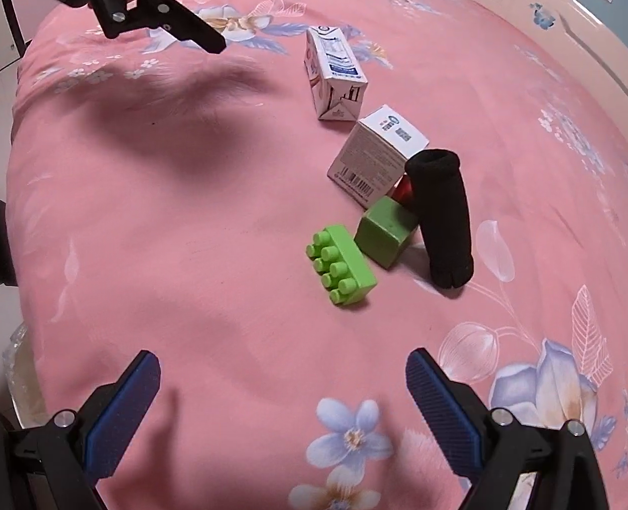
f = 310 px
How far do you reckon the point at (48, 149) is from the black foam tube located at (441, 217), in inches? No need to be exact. Best guess: 11 in.
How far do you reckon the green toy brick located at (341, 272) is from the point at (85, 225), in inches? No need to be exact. Best guess: 6 in.
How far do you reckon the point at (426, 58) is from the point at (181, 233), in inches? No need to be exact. Best guess: 17 in.
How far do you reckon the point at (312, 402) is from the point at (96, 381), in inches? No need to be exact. Best guess: 4 in.
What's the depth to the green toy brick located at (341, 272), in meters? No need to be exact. Roughly 0.17 m.
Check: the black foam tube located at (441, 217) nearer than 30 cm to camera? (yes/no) Yes
